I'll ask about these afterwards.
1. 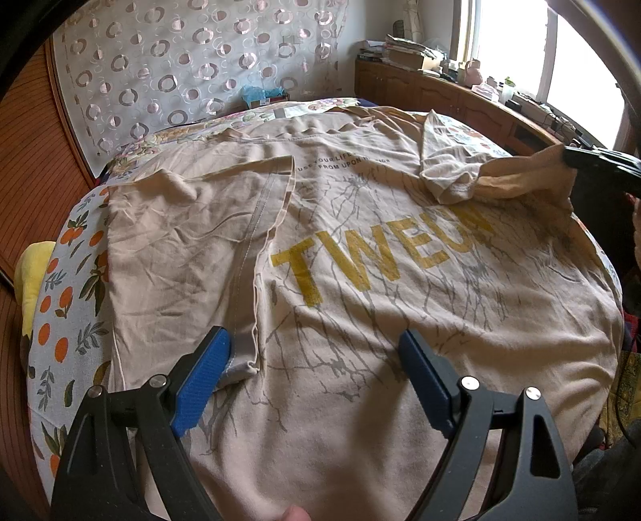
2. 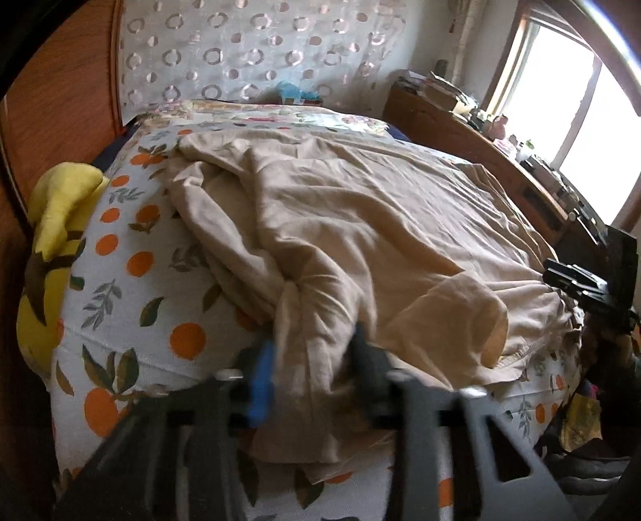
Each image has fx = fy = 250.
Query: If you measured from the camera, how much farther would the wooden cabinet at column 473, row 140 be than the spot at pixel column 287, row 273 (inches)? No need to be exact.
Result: Just about 43 inches.
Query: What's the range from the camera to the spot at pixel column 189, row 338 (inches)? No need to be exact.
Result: The depth is 5 inches.
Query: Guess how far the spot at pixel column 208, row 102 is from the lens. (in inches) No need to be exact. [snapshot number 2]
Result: 39 inches.
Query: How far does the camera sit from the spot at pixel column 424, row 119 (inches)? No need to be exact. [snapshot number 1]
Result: That's 12 inches.
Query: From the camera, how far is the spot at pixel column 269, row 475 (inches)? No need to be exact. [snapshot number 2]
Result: Estimated at 3 inches.
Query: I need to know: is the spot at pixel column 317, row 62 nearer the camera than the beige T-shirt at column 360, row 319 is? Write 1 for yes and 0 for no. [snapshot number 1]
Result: 0
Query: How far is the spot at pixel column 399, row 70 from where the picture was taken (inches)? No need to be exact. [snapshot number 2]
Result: About 63 inches.
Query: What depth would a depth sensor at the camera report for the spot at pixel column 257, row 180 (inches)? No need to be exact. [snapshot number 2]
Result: The spot at pixel column 257, row 180 sits about 7 inches away.
